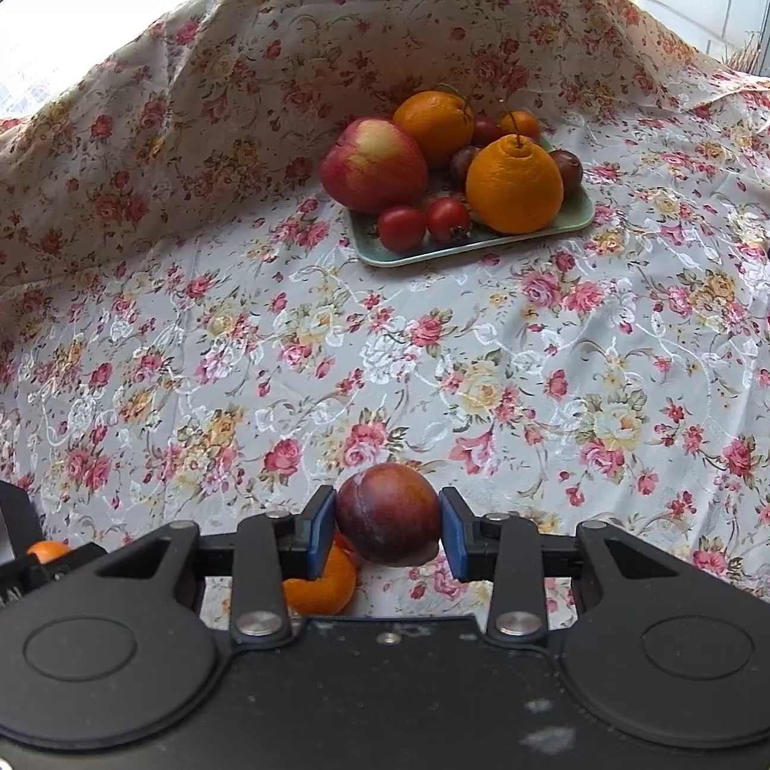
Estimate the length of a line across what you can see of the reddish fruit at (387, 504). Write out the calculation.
Physical size ≈ 2.9 cm
Edges: (387, 463), (387, 565)
Size in pixels = 565 − 463 = 102 px
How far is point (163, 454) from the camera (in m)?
0.265
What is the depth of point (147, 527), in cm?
24.5
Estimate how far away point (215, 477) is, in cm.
25.2
